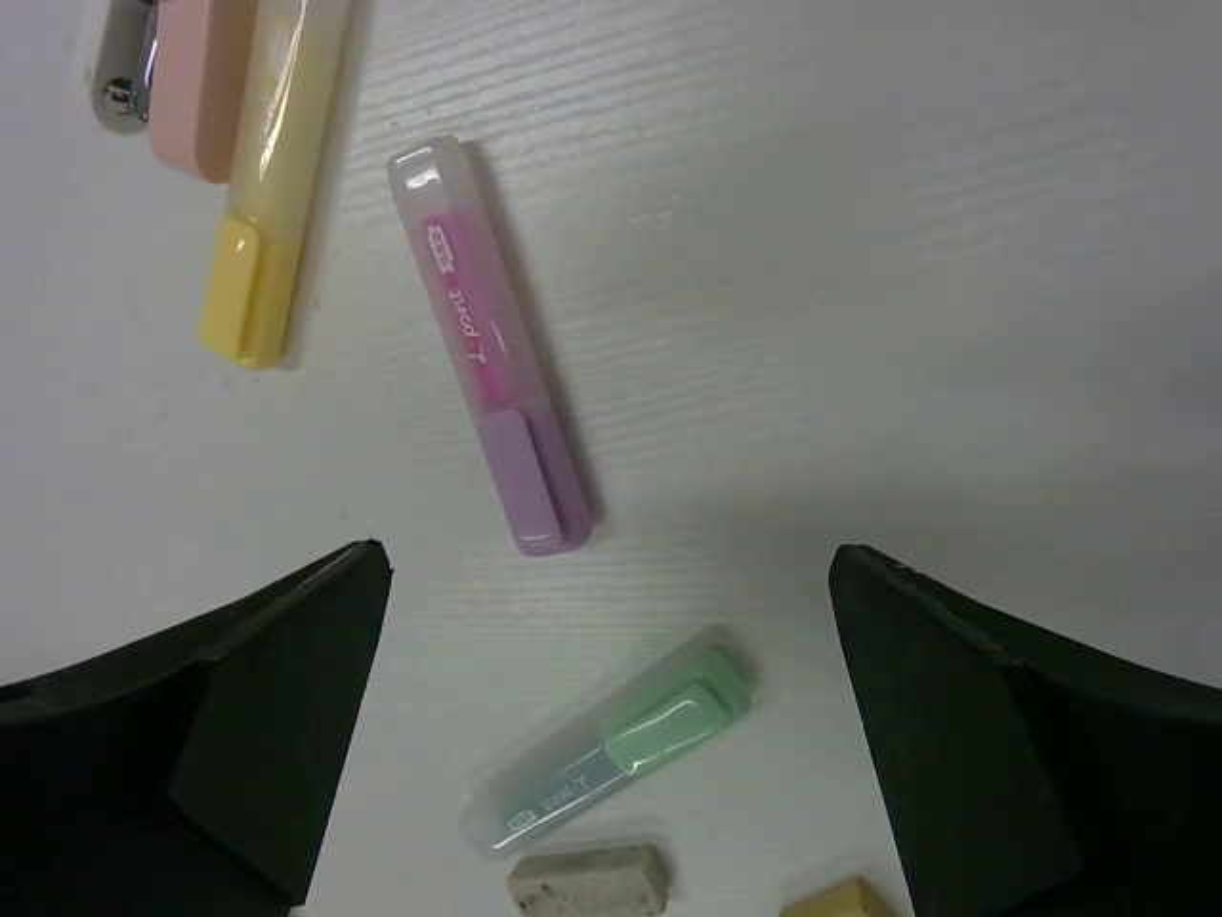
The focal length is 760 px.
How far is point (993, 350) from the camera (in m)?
0.180
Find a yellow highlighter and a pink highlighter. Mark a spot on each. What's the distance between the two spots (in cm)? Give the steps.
Yellow highlighter: pixel (298, 33), depth ~ 19.4 cm
Pink highlighter: pixel (434, 190), depth ~ 19.7 cm
Gap across the image ~ 5.4 cm
Depth gap = 19.7 - 19.4 = 0.3 cm
Distance = sqrt(gap across the image**2 + depth gap**2) = sqrt(5.4**2 + 0.3**2) = 5.4 cm
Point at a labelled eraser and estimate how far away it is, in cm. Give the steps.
Position in the image: (600, 883)
Edges: (508, 880), (667, 880)
Size in the image = 667 - 508 = 159 px
Actual size ~ 5.6 cm
Distance = focal length * actual size / size in the image = 760 * 5.6 / 159 = 26.8 cm
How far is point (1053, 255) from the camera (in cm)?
17.0
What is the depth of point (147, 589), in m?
0.284
